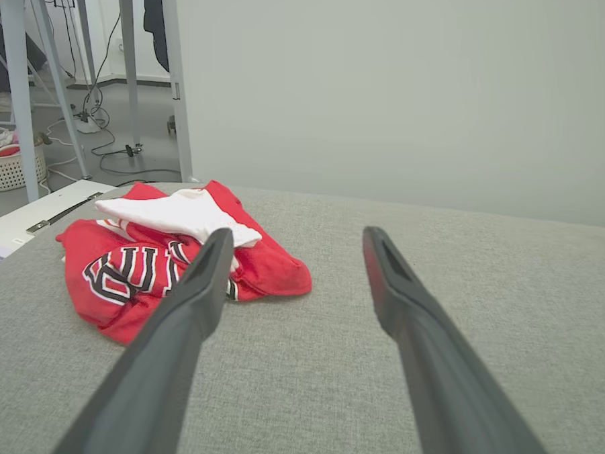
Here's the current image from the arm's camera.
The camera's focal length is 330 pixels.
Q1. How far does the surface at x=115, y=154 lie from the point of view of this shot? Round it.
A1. approx. 1.50 m

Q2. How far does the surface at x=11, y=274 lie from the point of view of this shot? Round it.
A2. approx. 0.30 m

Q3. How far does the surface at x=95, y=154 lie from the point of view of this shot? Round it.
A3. approx. 1.48 m

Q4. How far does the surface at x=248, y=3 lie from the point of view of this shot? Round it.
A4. approx. 0.55 m

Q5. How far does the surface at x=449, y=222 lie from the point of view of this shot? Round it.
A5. approx. 0.43 m

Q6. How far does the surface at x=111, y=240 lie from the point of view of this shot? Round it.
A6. approx. 0.28 m

